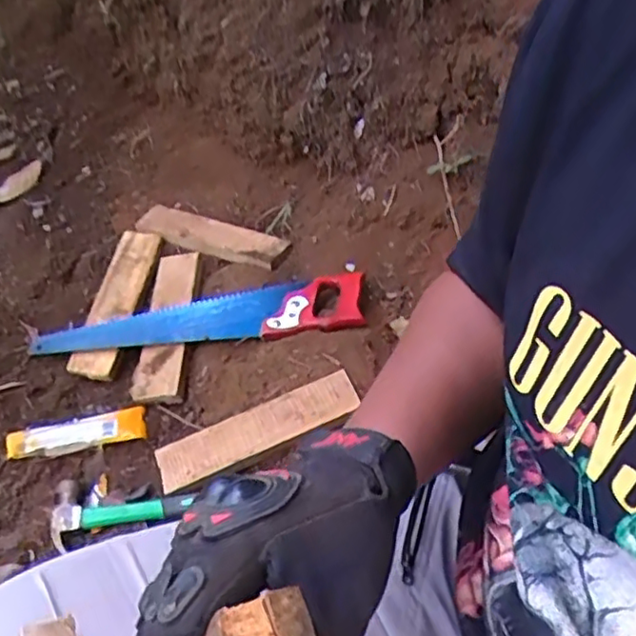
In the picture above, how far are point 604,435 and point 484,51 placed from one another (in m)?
0.69

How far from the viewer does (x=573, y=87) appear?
0.29m

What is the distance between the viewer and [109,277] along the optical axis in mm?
966

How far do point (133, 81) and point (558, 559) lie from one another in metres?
1.10

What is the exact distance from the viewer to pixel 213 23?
997 millimetres

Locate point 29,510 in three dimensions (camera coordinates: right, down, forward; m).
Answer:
(-0.337, 0.225, 0.754)

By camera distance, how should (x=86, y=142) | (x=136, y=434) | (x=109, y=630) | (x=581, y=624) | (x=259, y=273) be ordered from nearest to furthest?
1. (x=581, y=624)
2. (x=109, y=630)
3. (x=136, y=434)
4. (x=259, y=273)
5. (x=86, y=142)

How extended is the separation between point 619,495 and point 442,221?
2.120 feet

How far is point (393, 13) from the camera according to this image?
0.89 m

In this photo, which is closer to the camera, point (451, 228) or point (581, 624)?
point (581, 624)

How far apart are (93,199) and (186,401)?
1.566 ft

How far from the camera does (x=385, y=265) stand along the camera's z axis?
894mm

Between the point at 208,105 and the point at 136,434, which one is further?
the point at 208,105

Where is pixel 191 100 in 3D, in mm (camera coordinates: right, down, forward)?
(-214, -369, 1098)

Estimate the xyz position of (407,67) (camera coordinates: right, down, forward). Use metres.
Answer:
(0.125, -0.349, 0.900)

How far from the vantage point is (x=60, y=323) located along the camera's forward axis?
0.94 metres

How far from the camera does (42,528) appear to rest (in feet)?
2.40

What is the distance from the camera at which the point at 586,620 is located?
29.7cm

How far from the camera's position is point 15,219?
1.15 metres

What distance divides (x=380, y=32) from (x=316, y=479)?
0.77m

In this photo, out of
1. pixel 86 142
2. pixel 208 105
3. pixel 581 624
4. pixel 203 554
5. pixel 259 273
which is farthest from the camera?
pixel 86 142

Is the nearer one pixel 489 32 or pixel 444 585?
pixel 444 585
